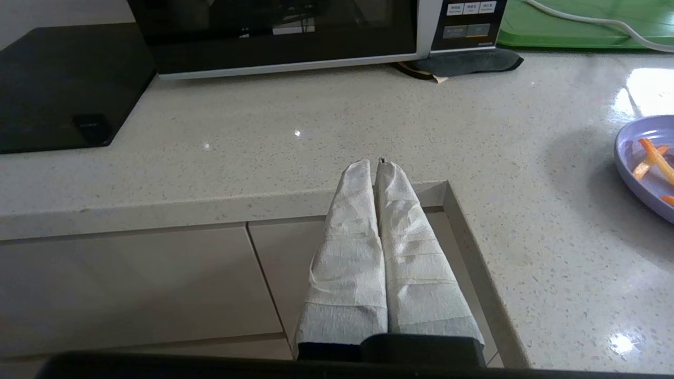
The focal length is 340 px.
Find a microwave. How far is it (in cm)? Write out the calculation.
Pixel: (211, 37)
Opposite edges: (144, 39), (496, 39)
Apparent size = 496 - 144 = 352 px
True size ~ 45.5 cm
Distance = focal length * true size / apparent size = 340 * 45.5 / 352 = 43.9 cm
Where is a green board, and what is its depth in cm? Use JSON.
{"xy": [532, 29], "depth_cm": 53.1}
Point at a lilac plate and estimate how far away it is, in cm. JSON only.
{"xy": [654, 128], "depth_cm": 36.1}
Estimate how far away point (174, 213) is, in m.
0.323
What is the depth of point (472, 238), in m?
0.284
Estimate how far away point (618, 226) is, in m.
0.290
